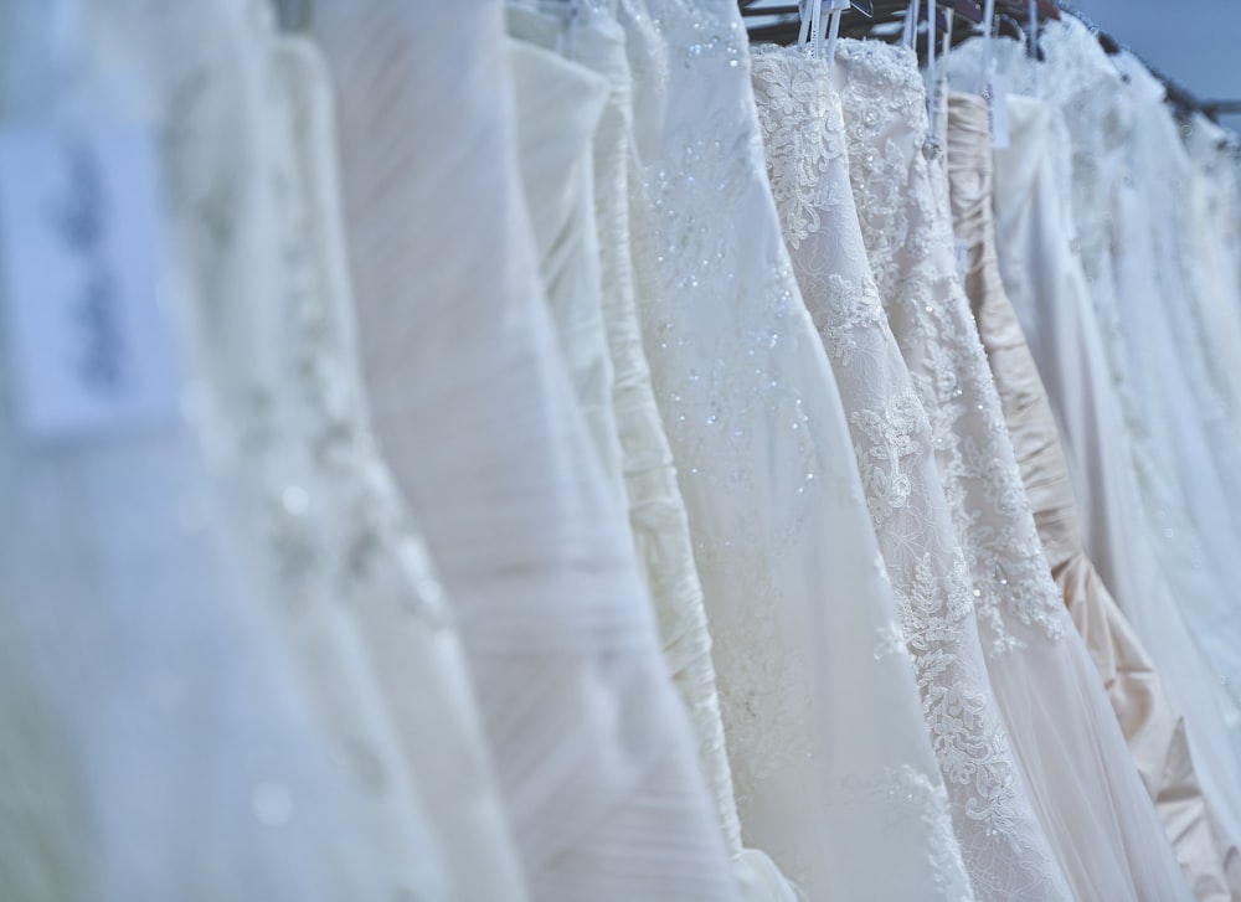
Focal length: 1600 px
Depth of the white tag at x=998, y=109 from the viewer (feet)? Just the number.
Answer: 6.1
How much distance separates the camera from the spot at x=99, y=754 (feet)? Just the number.
Answer: 3.1
I need to know which of the spot at x=1013, y=387 and the spot at x=1240, y=387 is farther from the camera.
Answer: spot at x=1240, y=387
In the actual world, the spot at x=1013, y=387 is how far from the white tag at x=998, y=109 (feet)? Just the number.
Answer: 1.1
What's the depth to the spot at x=232, y=27 (feet)? Just the number.
Answer: 3.2
